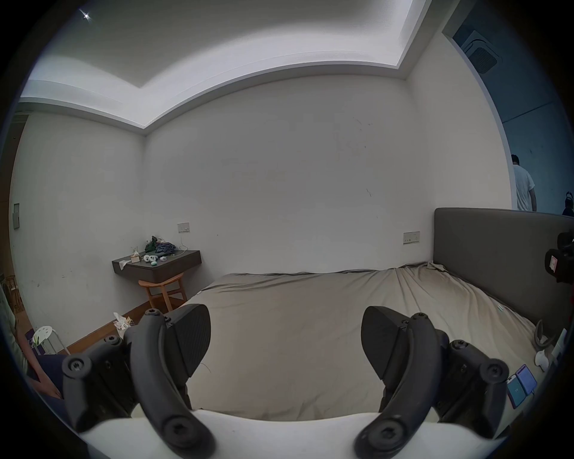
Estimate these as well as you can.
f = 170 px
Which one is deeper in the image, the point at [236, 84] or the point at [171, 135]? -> I think the point at [171, 135].
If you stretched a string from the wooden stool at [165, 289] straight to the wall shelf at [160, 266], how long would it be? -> 0.19 meters or so.
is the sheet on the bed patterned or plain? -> plain, with some wrinkles
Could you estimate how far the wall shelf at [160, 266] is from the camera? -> Approximately 1.09 meters.
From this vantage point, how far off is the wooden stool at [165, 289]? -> About 1.08 meters.
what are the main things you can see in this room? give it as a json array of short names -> ["bed", "headboard", "wall desk", "wooden stool", "wall sockets", "person", "gripper fingers"]
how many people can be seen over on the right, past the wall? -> just one
